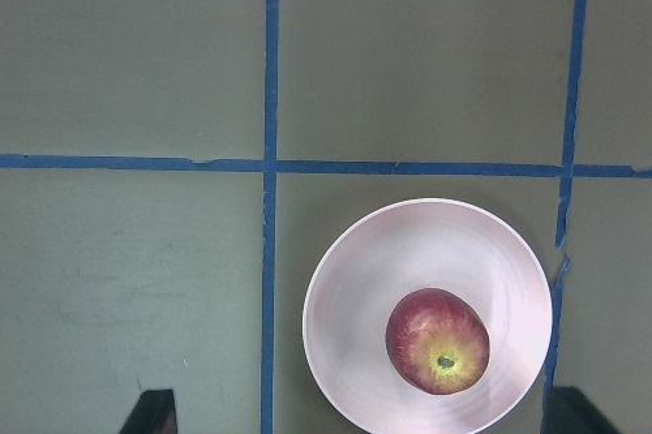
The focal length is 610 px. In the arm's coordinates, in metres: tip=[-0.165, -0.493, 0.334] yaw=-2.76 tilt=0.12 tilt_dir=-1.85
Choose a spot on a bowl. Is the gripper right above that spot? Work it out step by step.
Bowl: at (410, 245)
Going straight down, the gripper lands at: (309, 257)
Offset right in the image ≈ 0.080 m
Offset up in the image ≈ 0.009 m
Image right, in the arm's axes = (cos(yaw), sin(yaw)) = (cos(-2.76), sin(-2.76)) = (-0.928, -0.372)
Image up, in the arm's axes = (-sin(yaw), cos(yaw)) = (0.372, -0.928)
Move = offset right × image right + offset up × image up = 0.080 × (-0.928, -0.372) + 0.009 × (0.372, -0.928) = (-0.071, -0.038) m
Target = tip + move = (-0.165, -0.493) + (-0.071, -0.038) = (-0.236, -0.531) m
Distance to move = √((-0.071)² + (-0.038)²) = 0.081 m
Lined up (within 0.02 m)? 0.081 ≥ 0.02, so no
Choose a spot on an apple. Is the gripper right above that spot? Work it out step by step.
Apple: at (436, 335)
Going straight down, the gripper lands at: (309, 257)
Offset right in the image ≈ 0.084 m
Offset up in the image ≈ -0.048 m
Image right, in the arm's axes = (cos(yaw), sin(yaw)) = (cos(-2.76), sin(-2.76)) = (-0.928, -0.372)
Image up, in the arm's axes = (-sin(yaw), cos(yaw)) = (0.372, -0.928)
Move = offset right × image right + offset up × image up = 0.084 × (-0.928, -0.372) + (-0.048) × (0.372, -0.928) = (-0.096, 0.013) m
Target = tip + move = (-0.165, -0.493) + (-0.096, 0.013) = (-0.261, -0.480) m
Distance to move = √((-0.096)² + 0.013²) = 0.097 m
Lined up (within 0.02 m)? 0.097 ≥ 0.02, so no
